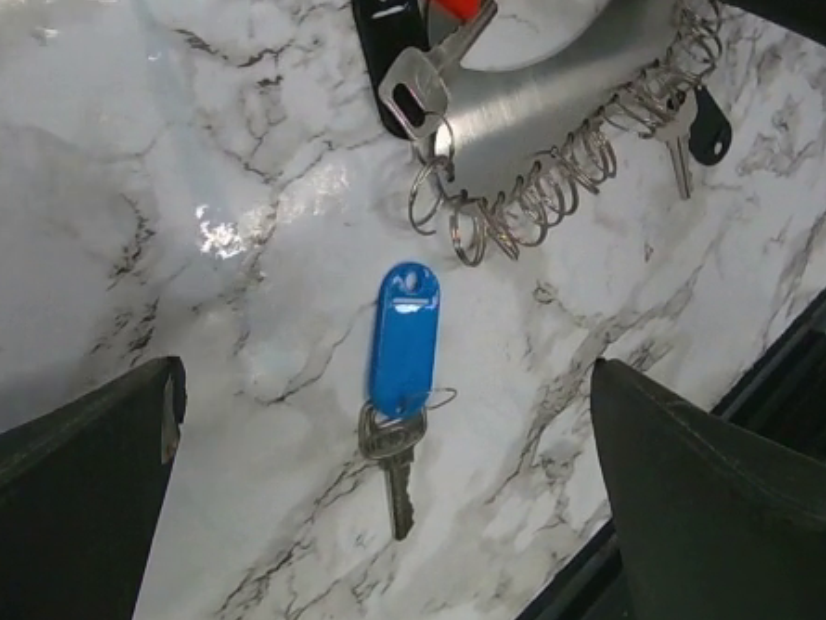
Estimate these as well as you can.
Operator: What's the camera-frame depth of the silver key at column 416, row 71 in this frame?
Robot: 0.212 metres
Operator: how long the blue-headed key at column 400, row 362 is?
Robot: 0.048 metres
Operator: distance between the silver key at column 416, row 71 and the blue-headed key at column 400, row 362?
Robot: 0.087 metres
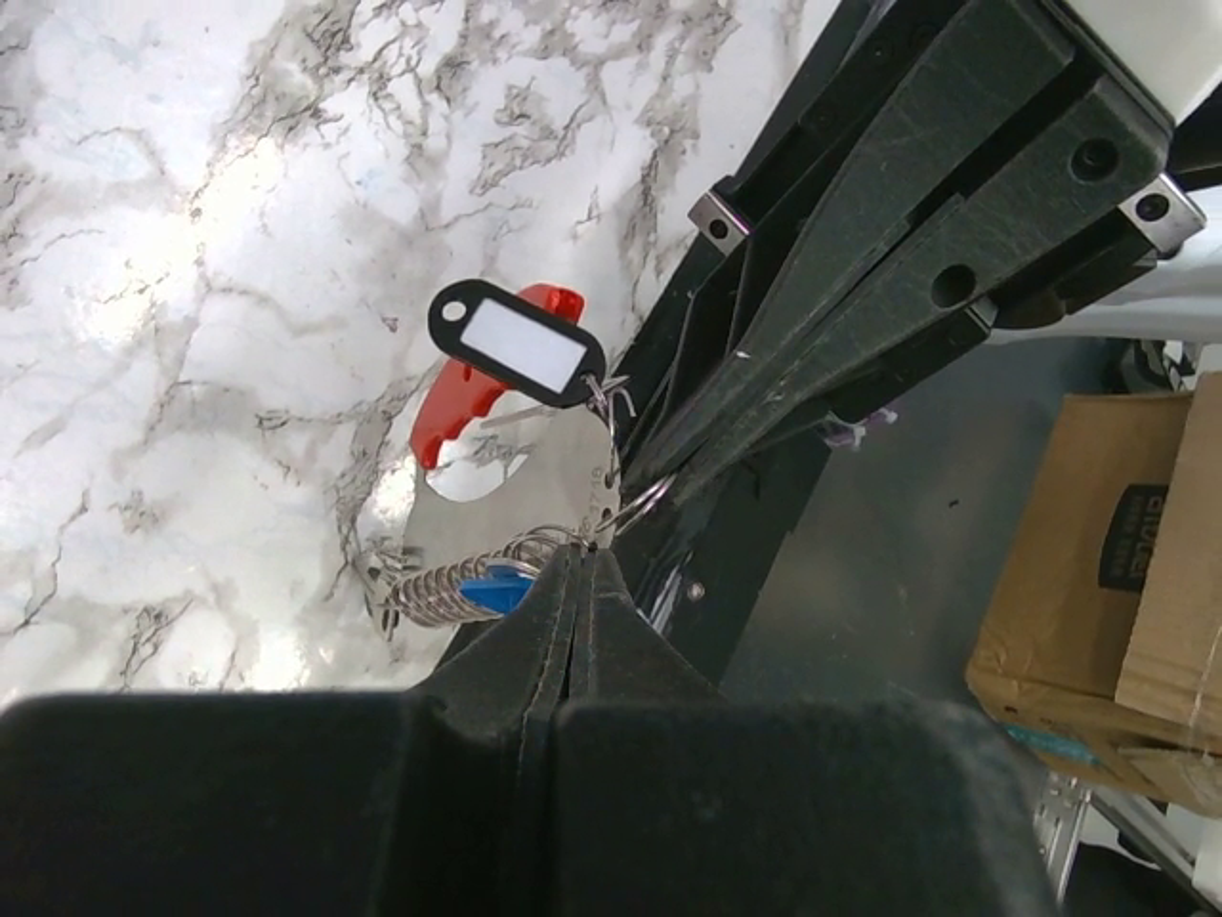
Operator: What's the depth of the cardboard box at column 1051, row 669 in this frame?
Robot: 0.513 metres
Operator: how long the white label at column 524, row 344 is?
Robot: 0.029 metres
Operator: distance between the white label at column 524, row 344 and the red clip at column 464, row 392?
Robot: 0.065 metres
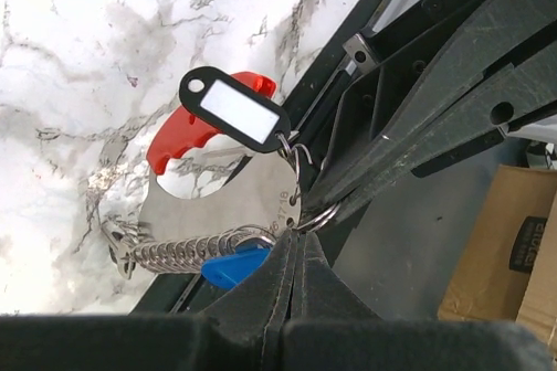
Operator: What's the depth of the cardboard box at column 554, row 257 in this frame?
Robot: 0.530 metres
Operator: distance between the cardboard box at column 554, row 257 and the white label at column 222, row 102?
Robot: 0.497 metres
